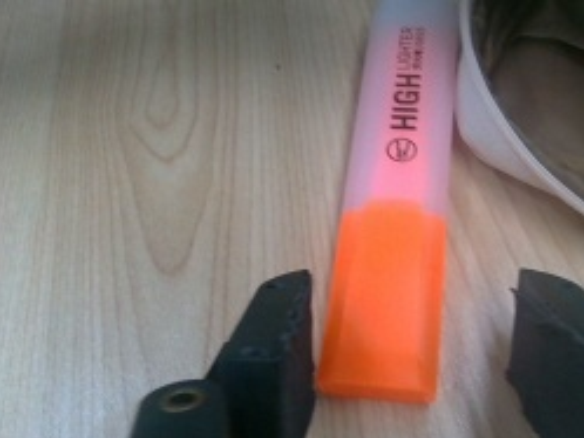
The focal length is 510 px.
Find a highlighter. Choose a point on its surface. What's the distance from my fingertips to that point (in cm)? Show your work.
Where the fingertips would meet: pixel (410, 310), depth: about 11.2 cm
Highlighter: pixel (378, 364), depth: about 10.3 cm
Ahead = object depth - fingertip depth = 10.3 - 11.2 = -0.9 cm
Right of the fingertips: about -0.7 cm
Down from the fingertips: about 1.0 cm
Total distance = sqrt(ahead^2 + right^2 + down^2) = sqrt((-0.9)^2 + (-0.7)^2 + 1.0^2) = 1.5 cm
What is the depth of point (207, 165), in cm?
14.2
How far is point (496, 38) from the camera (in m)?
0.148
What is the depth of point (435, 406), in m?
0.108
